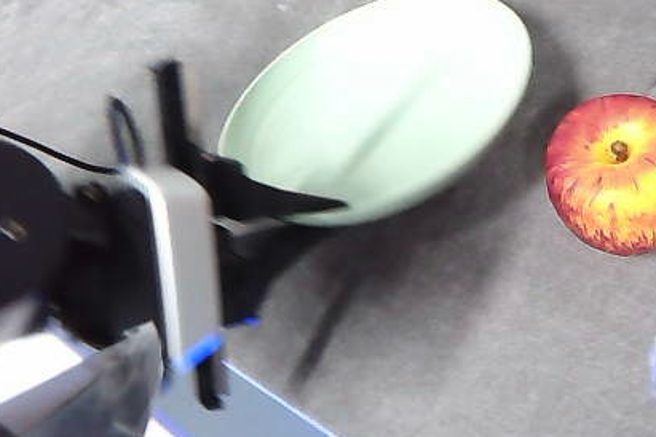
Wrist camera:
- Euclidean distance to the green plate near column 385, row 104 from fingertips: 33 cm
- jaw tips to the apple forward along the gripper's axis: 19 cm
- sideways offset of the apple from fingertips: Right 9 cm
